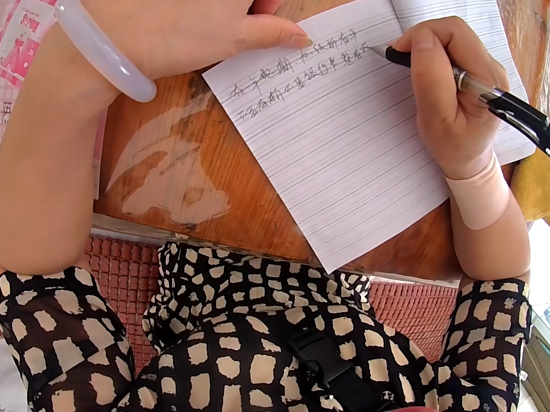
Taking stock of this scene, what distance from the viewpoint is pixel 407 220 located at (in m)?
0.225

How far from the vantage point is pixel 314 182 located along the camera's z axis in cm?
19.4

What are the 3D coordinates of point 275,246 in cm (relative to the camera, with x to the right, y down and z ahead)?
(0.1, 3.3, 21.9)

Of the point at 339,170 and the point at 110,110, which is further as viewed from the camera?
the point at 339,170

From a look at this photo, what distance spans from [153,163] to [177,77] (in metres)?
0.061

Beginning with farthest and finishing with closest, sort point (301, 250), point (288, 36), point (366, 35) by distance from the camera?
point (301, 250) → point (366, 35) → point (288, 36)

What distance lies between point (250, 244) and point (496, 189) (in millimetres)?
205

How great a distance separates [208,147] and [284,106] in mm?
57

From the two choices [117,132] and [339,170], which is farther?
[339,170]

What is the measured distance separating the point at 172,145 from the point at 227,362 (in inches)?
6.24

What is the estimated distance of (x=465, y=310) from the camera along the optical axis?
21.5 centimetres

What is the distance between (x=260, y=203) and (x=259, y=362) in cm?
12.4

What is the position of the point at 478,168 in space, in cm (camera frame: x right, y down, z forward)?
(13.8, -2.8, 14.5)

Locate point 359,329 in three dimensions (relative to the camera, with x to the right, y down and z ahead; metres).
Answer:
(0.078, 0.111, 0.219)

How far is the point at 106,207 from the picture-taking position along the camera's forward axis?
18.2 cm

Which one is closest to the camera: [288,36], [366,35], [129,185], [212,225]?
[288,36]

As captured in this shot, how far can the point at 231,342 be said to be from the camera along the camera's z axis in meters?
0.189

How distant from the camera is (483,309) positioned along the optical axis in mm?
197

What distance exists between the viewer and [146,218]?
0.632ft

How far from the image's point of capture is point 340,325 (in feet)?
0.746

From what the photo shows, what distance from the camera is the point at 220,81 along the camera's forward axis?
15.4 centimetres

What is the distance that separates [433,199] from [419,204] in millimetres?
17

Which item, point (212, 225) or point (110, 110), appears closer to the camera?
point (110, 110)
